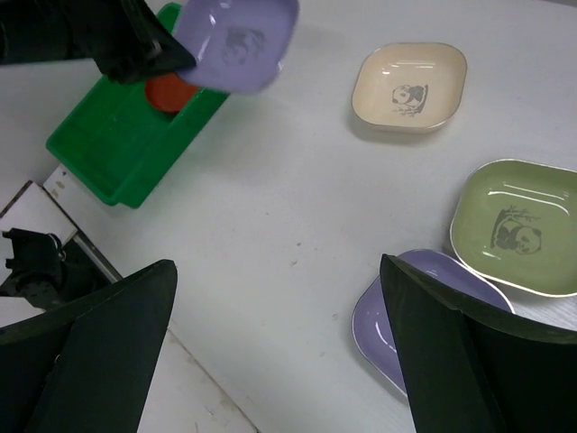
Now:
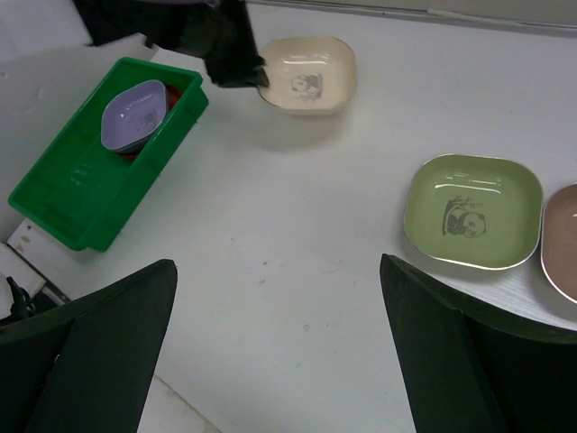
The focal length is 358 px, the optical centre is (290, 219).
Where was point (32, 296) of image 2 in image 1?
[63, 243]
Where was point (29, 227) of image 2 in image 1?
[64, 173]
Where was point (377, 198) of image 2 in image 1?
[425, 194]
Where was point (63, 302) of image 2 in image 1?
[93, 253]
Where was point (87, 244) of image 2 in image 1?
[120, 199]
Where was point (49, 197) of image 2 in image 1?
[85, 144]
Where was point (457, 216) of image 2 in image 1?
[509, 229]
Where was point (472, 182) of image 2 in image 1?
[533, 193]
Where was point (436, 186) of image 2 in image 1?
[490, 192]
